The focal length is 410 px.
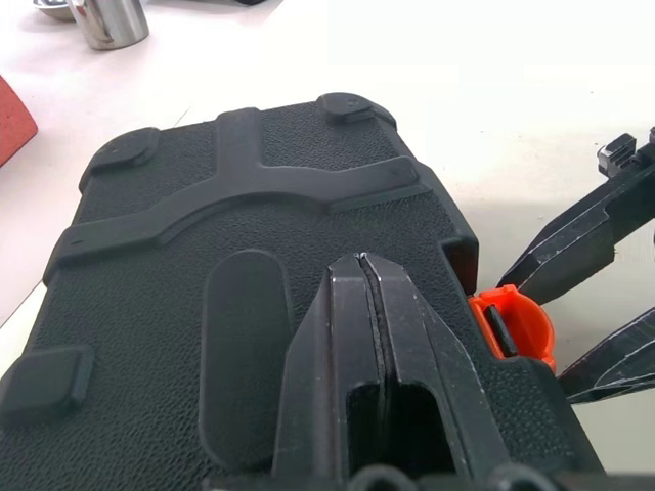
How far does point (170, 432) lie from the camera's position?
0.277 feet

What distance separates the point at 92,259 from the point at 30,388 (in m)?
0.040

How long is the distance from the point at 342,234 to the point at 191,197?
5.2 cm

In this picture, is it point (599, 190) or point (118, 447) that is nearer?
point (118, 447)

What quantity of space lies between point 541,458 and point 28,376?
0.113 m

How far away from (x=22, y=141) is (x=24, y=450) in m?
0.282

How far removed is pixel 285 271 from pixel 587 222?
102mm

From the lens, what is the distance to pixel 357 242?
112mm

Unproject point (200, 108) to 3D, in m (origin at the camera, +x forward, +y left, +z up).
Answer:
(0.296, 0.095, 0.103)

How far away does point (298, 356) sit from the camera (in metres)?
0.065

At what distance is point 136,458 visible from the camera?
82 mm

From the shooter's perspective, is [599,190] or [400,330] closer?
[400,330]

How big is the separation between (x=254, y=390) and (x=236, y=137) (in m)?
0.103

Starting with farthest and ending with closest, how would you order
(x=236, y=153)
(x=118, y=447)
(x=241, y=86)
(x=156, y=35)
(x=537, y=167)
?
(x=156, y=35), (x=241, y=86), (x=537, y=167), (x=236, y=153), (x=118, y=447)

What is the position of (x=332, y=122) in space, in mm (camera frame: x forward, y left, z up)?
(158, -1, 49)

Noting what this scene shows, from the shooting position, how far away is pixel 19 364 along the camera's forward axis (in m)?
0.099

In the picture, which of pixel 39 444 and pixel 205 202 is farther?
pixel 205 202

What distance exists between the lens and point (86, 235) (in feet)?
0.409

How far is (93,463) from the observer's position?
0.273 ft

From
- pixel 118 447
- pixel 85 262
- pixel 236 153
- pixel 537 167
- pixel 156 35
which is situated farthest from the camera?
pixel 156 35

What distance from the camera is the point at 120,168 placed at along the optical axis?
15.5 cm

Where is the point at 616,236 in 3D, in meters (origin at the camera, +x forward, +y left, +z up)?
(0.138, -0.100, 0.004)

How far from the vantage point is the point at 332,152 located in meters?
0.144
